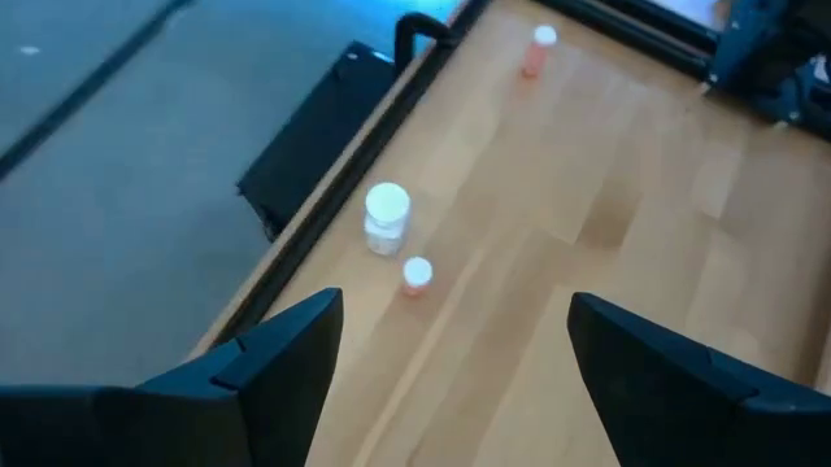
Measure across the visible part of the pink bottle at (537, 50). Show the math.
Real size ≈ 6.6 cm
Opposite edges: (525, 76), (549, 26)
Size in pixels = √((549 - 525)² + (76 - 26)²) = 55 px
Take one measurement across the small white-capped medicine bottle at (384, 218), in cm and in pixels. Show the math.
Real size ≈ 3.9 cm
Opposite edges: (365, 217), (408, 220)
Size in pixels = √((408 - 365)² + (220 - 217)²) = 43 px
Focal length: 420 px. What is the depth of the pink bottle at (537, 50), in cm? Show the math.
Depth = focal length · real size / size in pixels = 420 · 6.6 / 55 = 50.4 cm
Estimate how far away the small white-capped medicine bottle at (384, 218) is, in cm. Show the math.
Depth = focal length · real size / size in pixels = 420 · 3.9 / 43 = 38.1 cm
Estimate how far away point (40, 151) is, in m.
1.338
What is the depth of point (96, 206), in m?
1.284
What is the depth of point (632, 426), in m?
0.079
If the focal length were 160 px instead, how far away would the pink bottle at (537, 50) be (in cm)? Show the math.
Depth = focal length · real size / size in pixels = 160 · 6.6 / 55 = 19.2 cm
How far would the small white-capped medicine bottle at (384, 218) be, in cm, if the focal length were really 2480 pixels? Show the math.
Depth = focal length · real size / size in pixels = 2480 · 3.9 / 43 = 224.9 cm
